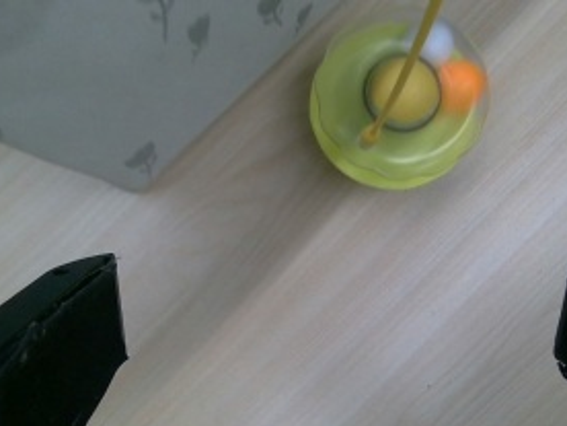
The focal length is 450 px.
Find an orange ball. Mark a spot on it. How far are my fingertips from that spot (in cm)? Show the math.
Where the fingertips would meet: pixel (335, 276), depth: about 11.4 cm
Orange ball: pixel (463, 77), depth: about 21.5 cm
Ahead = object depth - fingertip depth = 21.5 - 11.4 = 10.1 cm
Right of the fingertips: about 7.1 cm
Down from the fingertips: about -9.0 cm
Distance = sqrt(ahead^2 + right^2 + down^2) = sqrt(10.1^2 + 7.1^2 + (-9.0)^2) = 15.3 cm
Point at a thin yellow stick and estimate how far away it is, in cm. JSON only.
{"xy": [372, 130], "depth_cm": 21.5}
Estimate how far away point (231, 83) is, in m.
0.24
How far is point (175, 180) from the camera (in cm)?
27.2
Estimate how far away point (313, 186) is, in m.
0.27
